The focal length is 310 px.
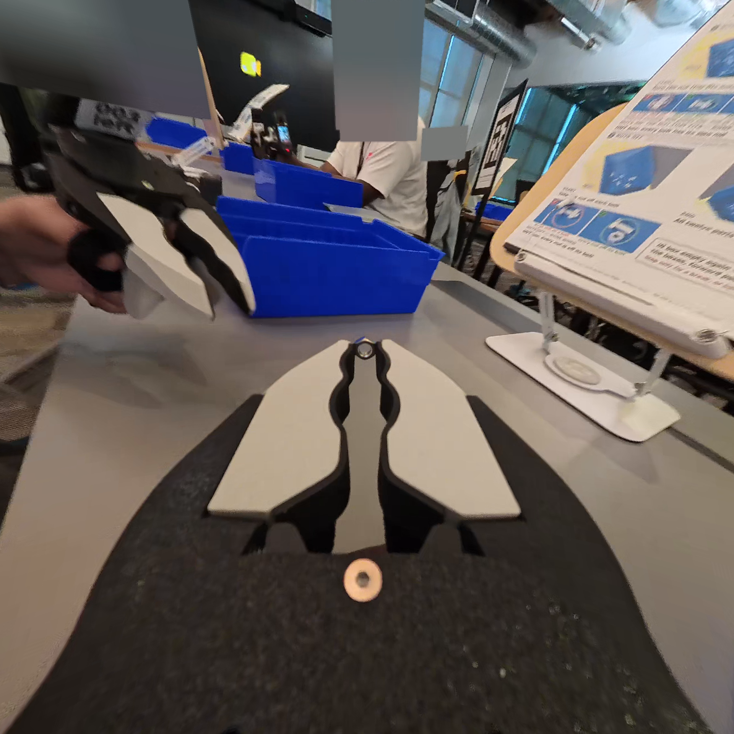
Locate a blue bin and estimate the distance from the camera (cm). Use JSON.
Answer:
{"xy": [337, 270], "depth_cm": 39.1}

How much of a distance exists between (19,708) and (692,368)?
2098 mm

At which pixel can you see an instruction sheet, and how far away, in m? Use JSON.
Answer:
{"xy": [635, 190], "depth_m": 0.336}

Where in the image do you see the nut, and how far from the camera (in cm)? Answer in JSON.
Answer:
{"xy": [363, 351], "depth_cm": 14.0}

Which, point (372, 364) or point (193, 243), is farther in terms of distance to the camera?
point (372, 364)

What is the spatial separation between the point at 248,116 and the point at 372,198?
1.313 metres

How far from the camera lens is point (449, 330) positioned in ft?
1.607

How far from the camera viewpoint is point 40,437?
19.9cm

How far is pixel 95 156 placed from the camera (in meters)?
0.192

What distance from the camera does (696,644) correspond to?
0.182 m

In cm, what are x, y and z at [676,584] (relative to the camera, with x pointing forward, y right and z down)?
(21.1, 21.2, 14.9)

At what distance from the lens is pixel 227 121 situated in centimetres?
310.6

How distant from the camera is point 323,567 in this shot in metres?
0.051

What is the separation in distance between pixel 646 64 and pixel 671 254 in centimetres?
592.5

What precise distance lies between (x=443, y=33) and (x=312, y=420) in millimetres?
6813

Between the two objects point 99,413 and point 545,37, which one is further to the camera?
point 545,37

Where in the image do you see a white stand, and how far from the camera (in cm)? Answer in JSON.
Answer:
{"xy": [588, 397], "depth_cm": 39.5}

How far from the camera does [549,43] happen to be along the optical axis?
4.545m

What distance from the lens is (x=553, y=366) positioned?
0.440m

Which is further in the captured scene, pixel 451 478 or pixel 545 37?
pixel 545 37

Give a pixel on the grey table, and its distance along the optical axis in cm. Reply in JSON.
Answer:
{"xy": [621, 497], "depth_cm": 26.8}

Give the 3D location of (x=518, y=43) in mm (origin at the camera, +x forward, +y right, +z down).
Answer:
(4489, 2210, -4723)
